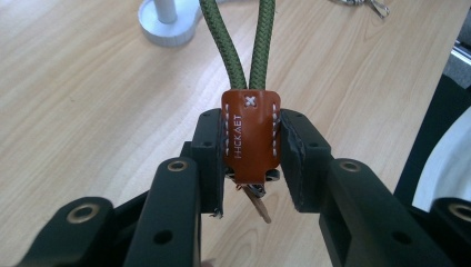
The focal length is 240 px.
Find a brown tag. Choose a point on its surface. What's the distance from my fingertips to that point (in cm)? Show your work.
Where the fingertips would meet: at (257, 137), depth ≈ 11.2 cm
Brown tag: at (250, 106), depth ≈ 9.7 cm
Ahead = object depth − fingertip depth = 9.7 − 11.2 = -1.5 cm
Right of the fingertips ≈ -0.4 cm
Down from the fingertips ≈ -1.3 cm
Straight-line distance = √(ahead² + right² + down²) = √((-1.5)² + (-0.4)² + (-1.3)²) = 2.0 cm
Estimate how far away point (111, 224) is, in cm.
6.1
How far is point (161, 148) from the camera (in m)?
0.224
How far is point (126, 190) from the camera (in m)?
0.210
